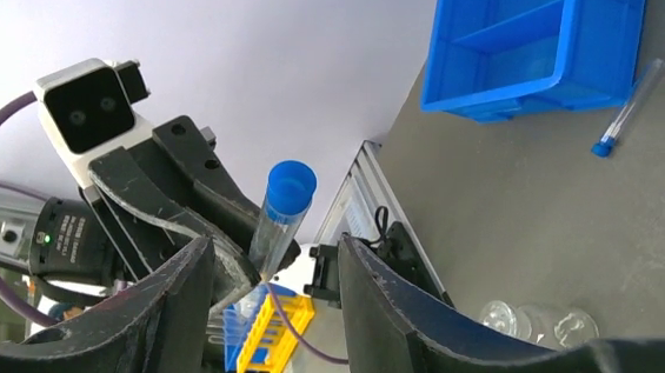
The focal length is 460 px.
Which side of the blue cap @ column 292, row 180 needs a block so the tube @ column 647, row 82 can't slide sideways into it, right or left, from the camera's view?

right

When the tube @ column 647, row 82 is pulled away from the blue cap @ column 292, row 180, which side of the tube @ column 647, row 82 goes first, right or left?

right

